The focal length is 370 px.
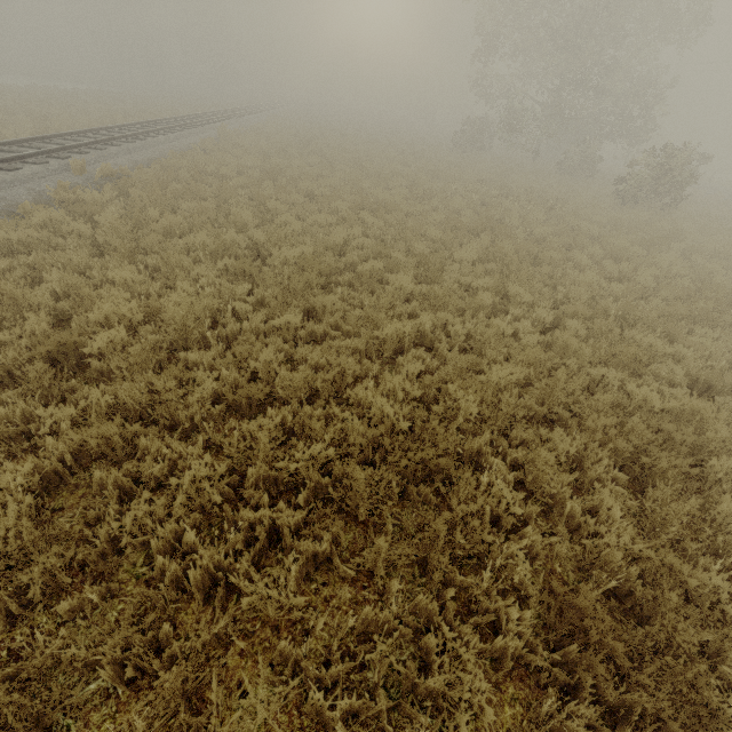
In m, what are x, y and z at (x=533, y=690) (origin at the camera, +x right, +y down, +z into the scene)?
(1.31, 2.53, 2.85)

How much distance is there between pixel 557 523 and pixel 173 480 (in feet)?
13.1

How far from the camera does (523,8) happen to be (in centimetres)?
2392

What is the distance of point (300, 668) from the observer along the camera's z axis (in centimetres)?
278

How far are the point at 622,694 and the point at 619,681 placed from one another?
0.23 m

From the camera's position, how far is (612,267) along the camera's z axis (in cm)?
1048

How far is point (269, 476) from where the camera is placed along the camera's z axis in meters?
3.86

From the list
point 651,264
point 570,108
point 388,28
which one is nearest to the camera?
point 651,264

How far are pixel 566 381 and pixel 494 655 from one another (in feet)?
12.1

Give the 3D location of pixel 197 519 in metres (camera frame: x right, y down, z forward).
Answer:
(-1.53, 1.40, 3.33)

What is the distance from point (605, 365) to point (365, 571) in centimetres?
543

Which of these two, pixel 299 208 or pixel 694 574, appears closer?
pixel 694 574

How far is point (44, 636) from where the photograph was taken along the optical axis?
259 centimetres

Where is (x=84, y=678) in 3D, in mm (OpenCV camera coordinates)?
(-1981, 2198, 2572)

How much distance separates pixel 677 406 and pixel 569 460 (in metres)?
1.98

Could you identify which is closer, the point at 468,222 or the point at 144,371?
the point at 144,371

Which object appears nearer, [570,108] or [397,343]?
[397,343]

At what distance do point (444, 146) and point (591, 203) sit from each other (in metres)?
18.7

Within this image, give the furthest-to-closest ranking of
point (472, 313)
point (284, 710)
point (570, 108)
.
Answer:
point (570, 108) > point (472, 313) > point (284, 710)

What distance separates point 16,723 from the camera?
209 cm

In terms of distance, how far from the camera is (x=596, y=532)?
3.96 meters
